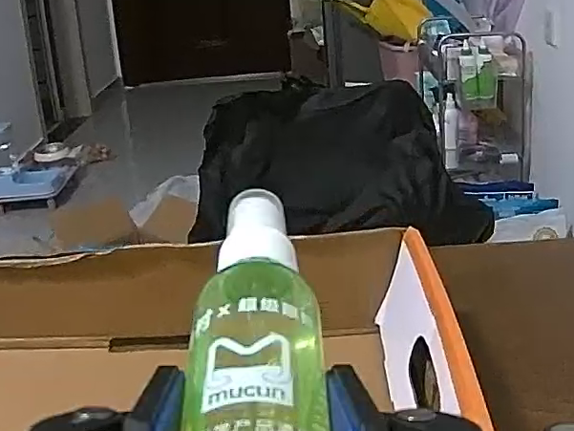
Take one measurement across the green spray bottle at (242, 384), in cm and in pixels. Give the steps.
Physical size ≈ 2.7 cm
Opposite edges: (186, 384), (325, 384)
Size in pixels = 325 − 186 = 139 px
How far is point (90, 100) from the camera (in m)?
4.044
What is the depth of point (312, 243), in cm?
41.6
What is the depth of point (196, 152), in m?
3.250
